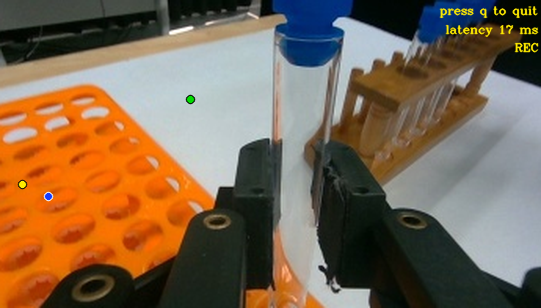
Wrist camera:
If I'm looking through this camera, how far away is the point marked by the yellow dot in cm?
about 16.9 centimetres
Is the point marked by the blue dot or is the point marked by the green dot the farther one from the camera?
the point marked by the green dot
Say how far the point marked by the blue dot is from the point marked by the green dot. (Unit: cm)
about 19.6 centimetres
